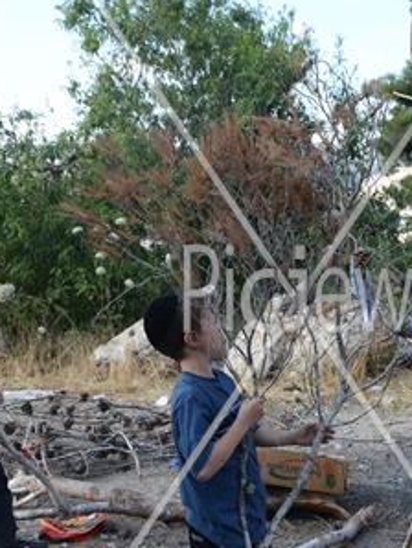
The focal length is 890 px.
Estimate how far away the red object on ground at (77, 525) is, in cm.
432.8
